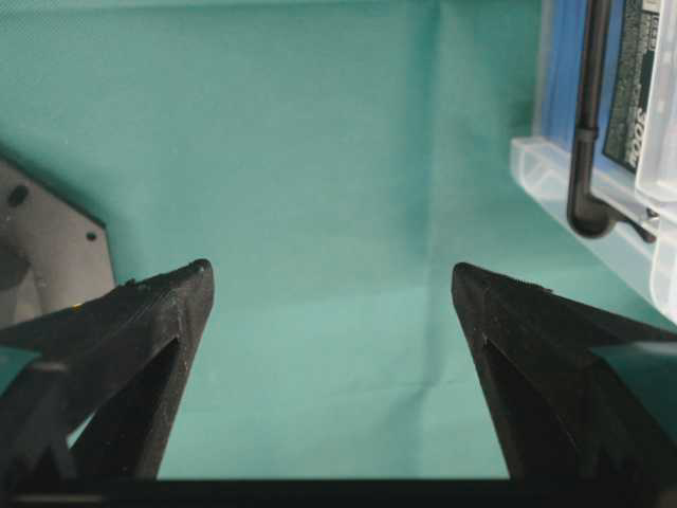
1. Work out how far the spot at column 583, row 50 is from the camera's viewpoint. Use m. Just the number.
0.28
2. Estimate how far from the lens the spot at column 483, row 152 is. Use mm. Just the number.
397
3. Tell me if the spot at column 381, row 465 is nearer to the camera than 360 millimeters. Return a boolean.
False
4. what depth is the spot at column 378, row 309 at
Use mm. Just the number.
430
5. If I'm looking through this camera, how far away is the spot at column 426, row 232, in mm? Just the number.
412
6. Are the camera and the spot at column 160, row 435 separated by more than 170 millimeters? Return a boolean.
False
